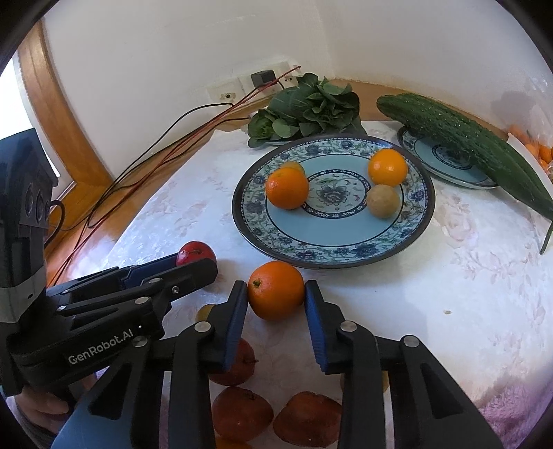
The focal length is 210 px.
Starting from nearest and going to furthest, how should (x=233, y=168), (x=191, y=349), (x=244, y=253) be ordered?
1. (x=191, y=349)
2. (x=244, y=253)
3. (x=233, y=168)

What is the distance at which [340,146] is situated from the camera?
0.218m

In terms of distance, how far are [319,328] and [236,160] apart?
252mm

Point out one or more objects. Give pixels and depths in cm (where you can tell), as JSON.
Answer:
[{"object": "orange", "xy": [276, 288], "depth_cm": 10.7}, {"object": "long cucumber", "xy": [463, 144]}, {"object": "blue patterned plate", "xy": [332, 253], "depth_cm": 13.7}, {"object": "apple", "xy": [195, 249], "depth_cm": 14.7}, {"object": "small plate", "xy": [446, 172], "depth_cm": 16.1}]

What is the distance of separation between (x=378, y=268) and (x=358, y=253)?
1.9 cm

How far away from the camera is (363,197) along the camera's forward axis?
0.549ft

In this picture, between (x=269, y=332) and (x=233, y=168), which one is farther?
(x=233, y=168)

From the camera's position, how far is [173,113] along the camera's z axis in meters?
0.429

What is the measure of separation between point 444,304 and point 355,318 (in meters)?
0.061

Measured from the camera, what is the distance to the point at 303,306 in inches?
4.94

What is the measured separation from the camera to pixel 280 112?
24.1 centimetres

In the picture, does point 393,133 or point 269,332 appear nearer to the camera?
point 269,332

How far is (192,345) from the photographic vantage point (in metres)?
0.064

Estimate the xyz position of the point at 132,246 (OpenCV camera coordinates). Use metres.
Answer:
(-0.179, 0.017, 0.218)

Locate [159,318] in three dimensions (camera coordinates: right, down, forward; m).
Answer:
(-0.052, 0.038, 0.078)

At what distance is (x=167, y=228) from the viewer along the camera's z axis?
21.9cm

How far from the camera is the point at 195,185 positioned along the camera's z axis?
265 millimetres

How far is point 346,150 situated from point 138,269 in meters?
0.230
